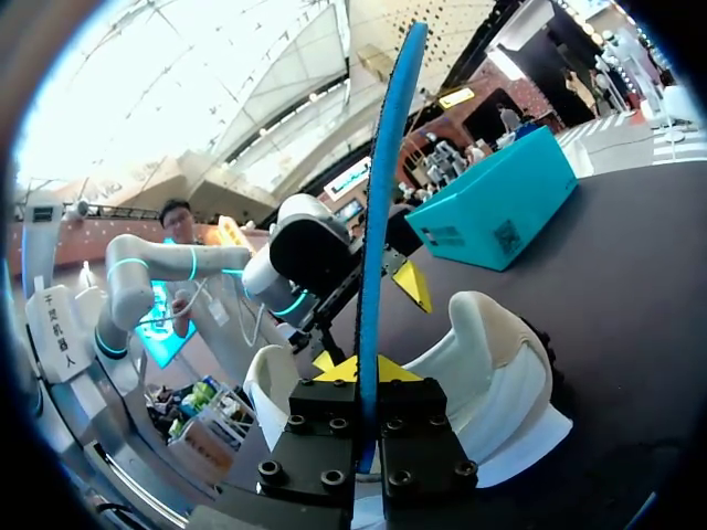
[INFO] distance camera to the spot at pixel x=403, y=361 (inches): 12.6
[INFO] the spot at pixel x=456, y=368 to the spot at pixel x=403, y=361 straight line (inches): 8.1
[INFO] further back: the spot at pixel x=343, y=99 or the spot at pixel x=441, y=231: spot at pixel x=343, y=99
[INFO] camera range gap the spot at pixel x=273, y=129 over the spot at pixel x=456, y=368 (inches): 191.3
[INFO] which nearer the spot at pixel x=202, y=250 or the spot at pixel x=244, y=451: spot at pixel x=244, y=451
